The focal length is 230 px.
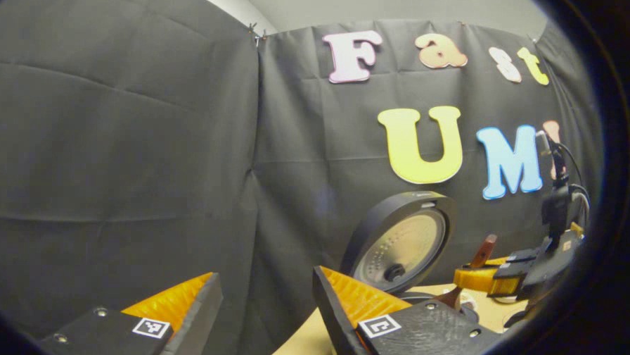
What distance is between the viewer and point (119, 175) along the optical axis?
0.389 metres

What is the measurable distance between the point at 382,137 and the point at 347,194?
285 mm

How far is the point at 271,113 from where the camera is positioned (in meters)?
0.971

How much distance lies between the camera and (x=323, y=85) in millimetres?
936

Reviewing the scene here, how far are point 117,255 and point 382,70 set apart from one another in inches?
47.46

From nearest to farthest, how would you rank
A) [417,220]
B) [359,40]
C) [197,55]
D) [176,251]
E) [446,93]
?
[417,220]
[176,251]
[197,55]
[446,93]
[359,40]

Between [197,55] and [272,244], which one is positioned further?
[272,244]

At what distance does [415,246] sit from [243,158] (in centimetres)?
72.0

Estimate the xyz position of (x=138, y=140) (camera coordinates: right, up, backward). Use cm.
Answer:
(-45.3, 10.3, -44.5)

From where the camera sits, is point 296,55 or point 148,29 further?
point 296,55

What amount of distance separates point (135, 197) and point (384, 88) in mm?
998

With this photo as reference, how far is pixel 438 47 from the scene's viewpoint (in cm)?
79.5

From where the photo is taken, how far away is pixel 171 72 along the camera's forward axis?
1.758ft

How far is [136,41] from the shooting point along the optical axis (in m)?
0.386

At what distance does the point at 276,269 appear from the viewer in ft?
2.990

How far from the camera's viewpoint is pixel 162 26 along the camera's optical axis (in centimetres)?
46.6

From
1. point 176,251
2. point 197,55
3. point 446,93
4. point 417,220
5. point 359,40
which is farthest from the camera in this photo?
point 359,40

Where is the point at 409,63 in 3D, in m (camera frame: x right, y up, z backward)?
(0.462, 0.558, -0.836)

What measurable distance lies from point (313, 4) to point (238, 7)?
2.956 feet

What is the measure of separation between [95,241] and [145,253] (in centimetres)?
15.0

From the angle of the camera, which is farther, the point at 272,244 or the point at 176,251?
the point at 272,244

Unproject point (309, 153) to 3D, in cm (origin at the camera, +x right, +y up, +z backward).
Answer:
(-2.3, 11.0, -92.5)

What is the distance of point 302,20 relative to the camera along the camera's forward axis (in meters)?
2.206
